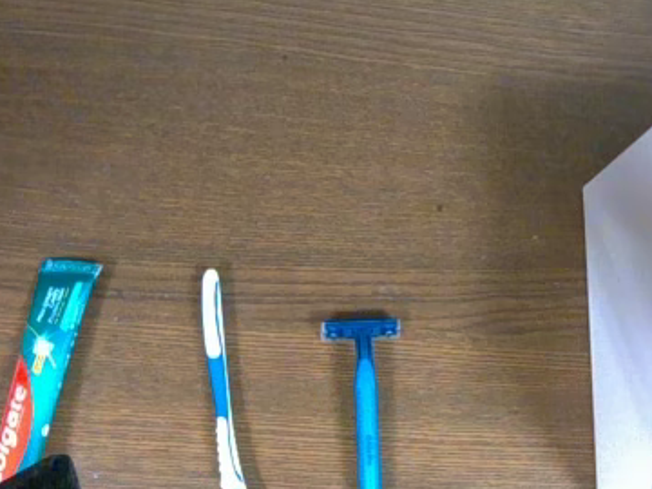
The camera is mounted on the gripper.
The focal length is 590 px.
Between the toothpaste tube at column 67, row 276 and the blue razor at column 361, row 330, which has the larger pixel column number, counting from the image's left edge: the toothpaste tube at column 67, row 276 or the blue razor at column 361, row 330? the blue razor
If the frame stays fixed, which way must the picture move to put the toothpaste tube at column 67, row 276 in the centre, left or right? right
